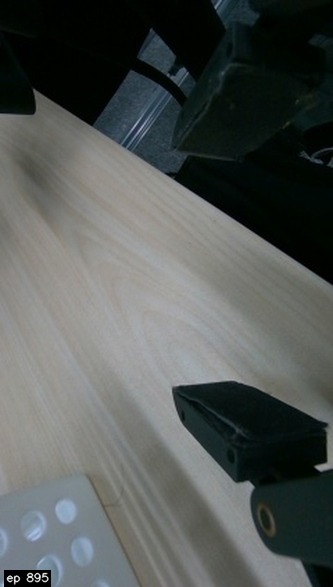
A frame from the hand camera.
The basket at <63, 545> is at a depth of eleven centimetres.
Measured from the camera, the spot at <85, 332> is seventeen centimetres away.
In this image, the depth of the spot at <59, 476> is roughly fifteen centimetres.
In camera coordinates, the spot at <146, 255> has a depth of sixteen centimetres.
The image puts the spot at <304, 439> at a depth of six centimetres.
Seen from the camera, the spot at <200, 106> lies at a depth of seven centimetres.
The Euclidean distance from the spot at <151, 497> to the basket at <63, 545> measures four centimetres.
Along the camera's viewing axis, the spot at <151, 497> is twelve centimetres out.
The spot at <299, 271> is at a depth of twelve centimetres.
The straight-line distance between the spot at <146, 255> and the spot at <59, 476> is twelve centimetres.
